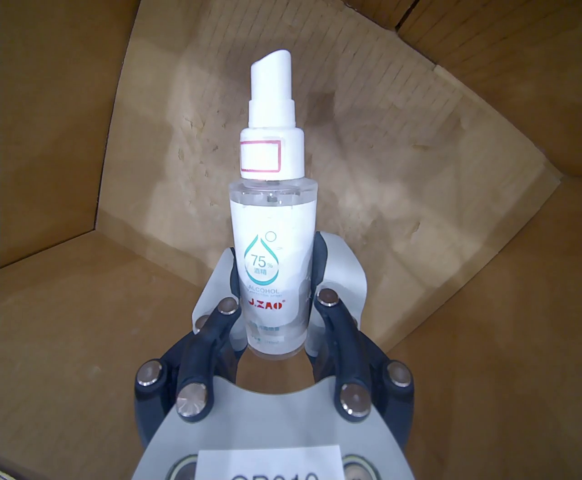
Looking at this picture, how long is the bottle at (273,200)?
The real-world length of the bottle at (273,200) comes to approximately 5.5 in.
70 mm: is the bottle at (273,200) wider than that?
No
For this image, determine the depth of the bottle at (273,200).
In this image, the depth of the bottle at (273,200) is roughly 3.3 in.
